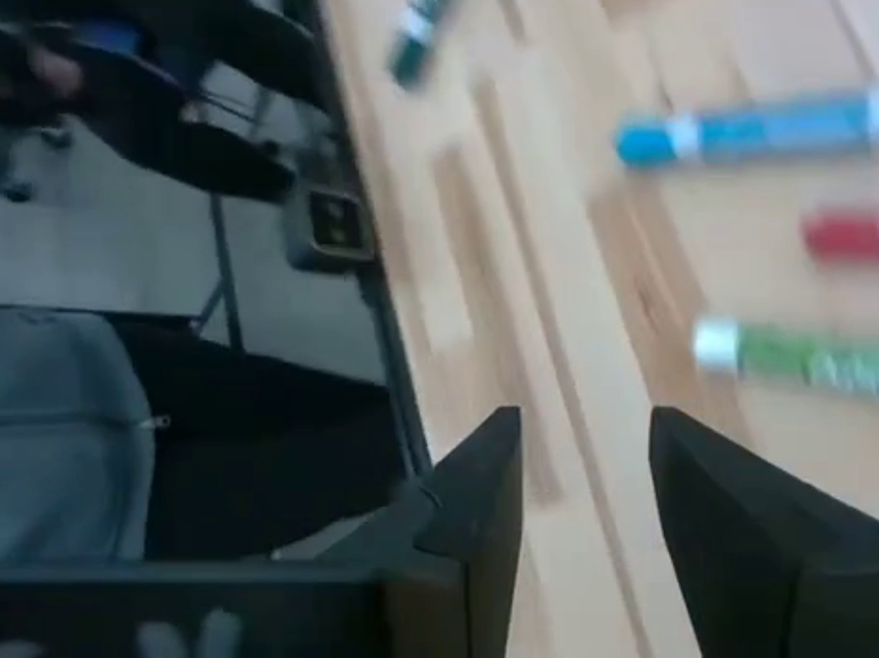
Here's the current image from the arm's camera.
> Are my finger tips less than 0.09 m off from the green marker? Yes or no?
No.
